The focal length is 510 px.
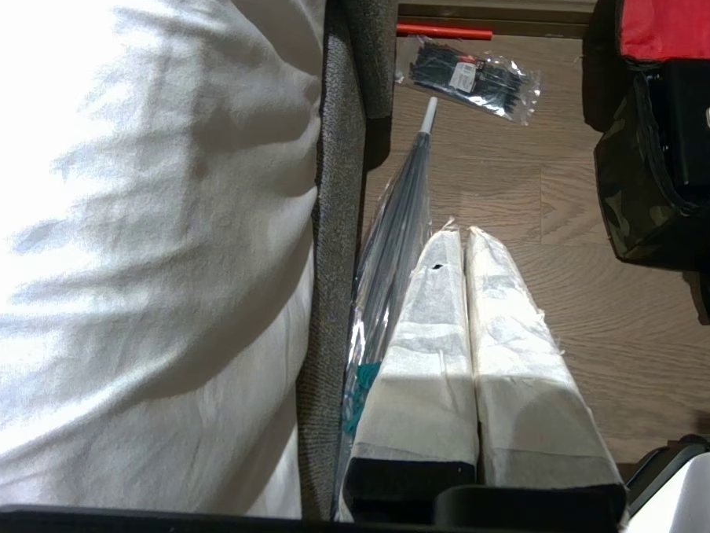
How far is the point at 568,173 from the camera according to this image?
2.485 feet

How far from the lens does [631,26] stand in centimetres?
62.9

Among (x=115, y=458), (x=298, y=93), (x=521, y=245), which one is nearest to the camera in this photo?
(x=115, y=458)

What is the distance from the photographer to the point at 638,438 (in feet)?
2.084

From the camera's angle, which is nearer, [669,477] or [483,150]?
[669,477]

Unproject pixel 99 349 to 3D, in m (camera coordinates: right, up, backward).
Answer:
(-0.088, -0.029, -0.187)

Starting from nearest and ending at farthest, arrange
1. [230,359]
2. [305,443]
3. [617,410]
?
[230,359]
[305,443]
[617,410]

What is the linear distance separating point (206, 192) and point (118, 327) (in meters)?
0.075

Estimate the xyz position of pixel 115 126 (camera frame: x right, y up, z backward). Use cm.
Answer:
(-8.8, 5.2, -19.9)

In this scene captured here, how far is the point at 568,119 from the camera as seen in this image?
0.784 meters

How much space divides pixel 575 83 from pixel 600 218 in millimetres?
237

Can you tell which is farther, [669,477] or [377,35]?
[377,35]

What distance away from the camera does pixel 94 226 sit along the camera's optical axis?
0.190m

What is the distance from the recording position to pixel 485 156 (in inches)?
30.81

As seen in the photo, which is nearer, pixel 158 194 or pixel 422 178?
pixel 158 194

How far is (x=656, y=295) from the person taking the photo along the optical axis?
0.687m

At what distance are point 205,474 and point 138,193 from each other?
12.5 cm

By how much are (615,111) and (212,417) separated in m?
0.753

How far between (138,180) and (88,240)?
31 mm

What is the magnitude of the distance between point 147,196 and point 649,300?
69.6 centimetres

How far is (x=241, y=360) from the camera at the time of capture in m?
0.275

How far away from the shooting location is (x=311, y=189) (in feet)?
1.336

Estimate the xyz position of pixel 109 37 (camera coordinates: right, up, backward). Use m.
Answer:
(-0.091, 0.086, -0.202)
